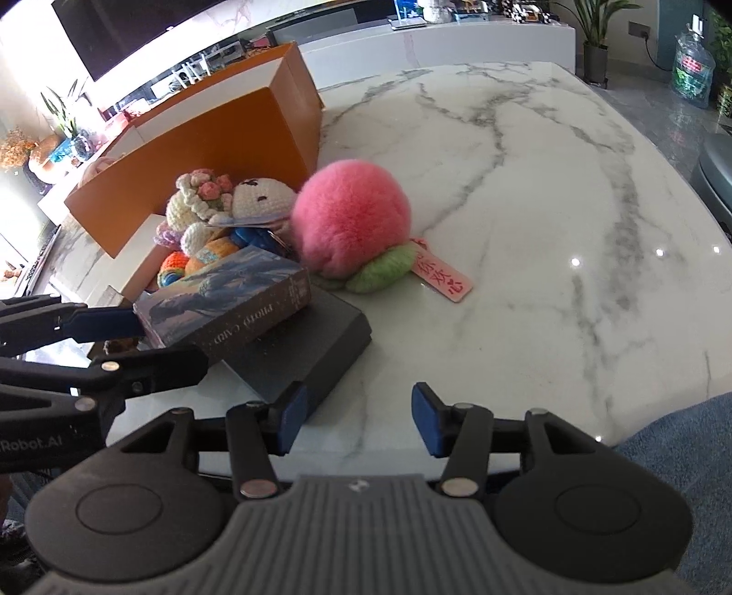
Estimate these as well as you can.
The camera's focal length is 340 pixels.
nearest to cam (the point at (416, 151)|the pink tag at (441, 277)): pink tag at (441, 277)
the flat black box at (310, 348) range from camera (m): 0.184
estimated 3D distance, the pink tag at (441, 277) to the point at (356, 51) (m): 1.390
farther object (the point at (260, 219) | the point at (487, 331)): point at (260, 219)
